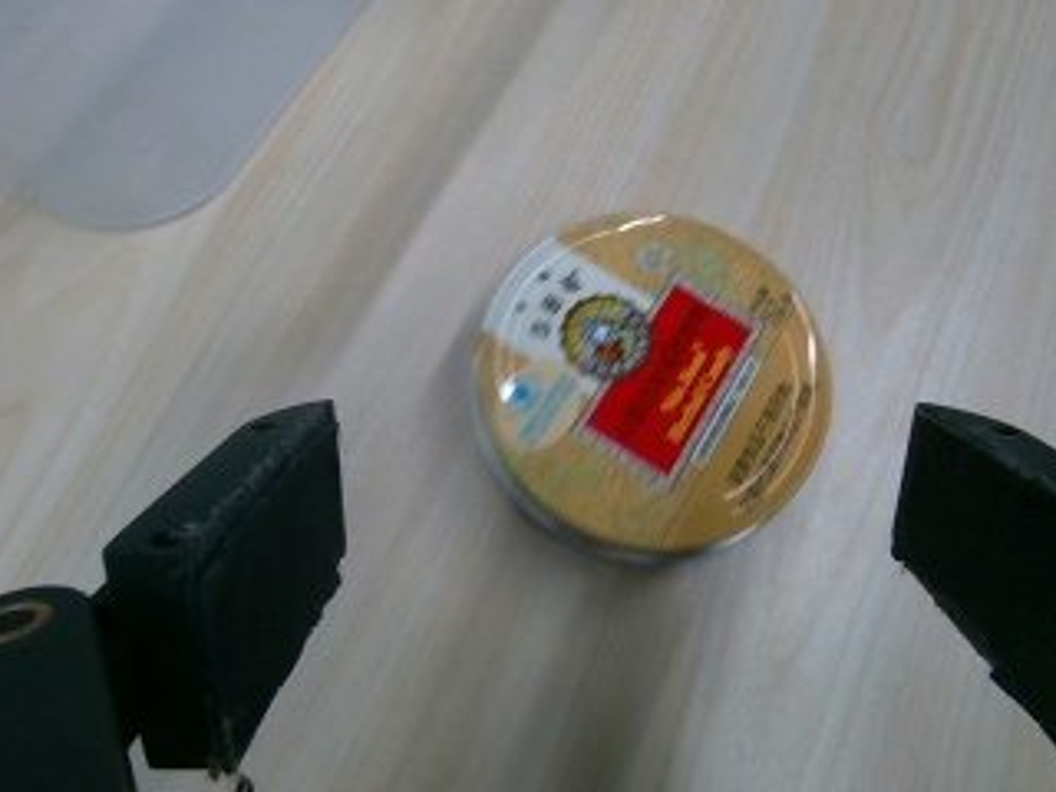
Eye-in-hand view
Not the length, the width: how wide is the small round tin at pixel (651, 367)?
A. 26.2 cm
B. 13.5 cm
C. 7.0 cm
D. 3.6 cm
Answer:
C.
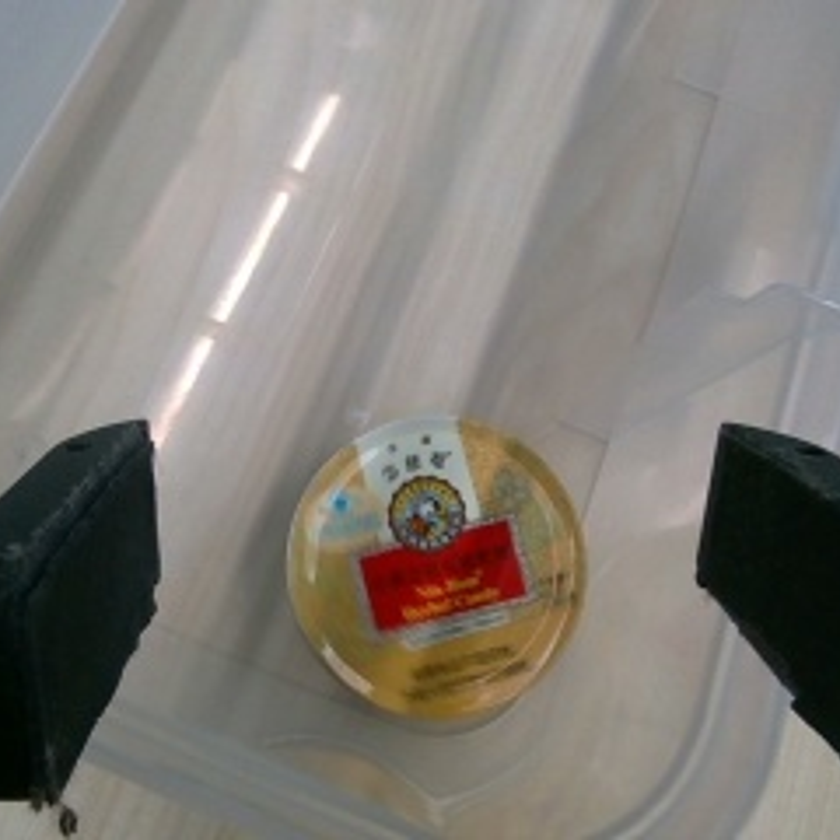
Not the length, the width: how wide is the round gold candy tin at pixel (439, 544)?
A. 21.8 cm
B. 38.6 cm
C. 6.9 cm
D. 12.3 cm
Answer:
C.
